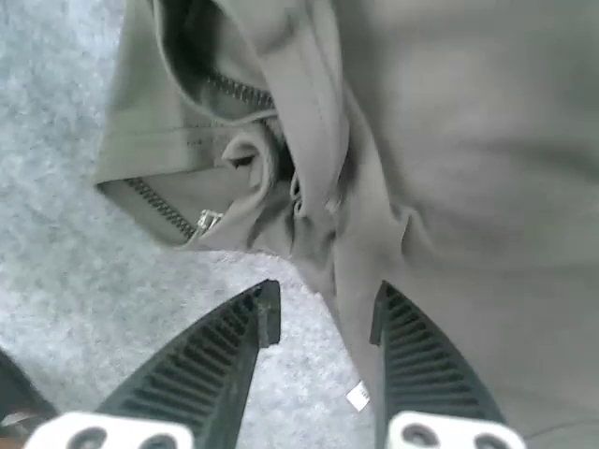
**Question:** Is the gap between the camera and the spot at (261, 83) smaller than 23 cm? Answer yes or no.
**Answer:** yes

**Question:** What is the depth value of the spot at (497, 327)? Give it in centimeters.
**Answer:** 22 cm

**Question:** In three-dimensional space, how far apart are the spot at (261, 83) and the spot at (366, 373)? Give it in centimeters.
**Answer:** 16 cm

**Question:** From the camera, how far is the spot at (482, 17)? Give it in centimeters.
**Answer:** 16 cm

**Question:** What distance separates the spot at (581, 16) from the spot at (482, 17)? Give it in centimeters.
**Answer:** 4 cm

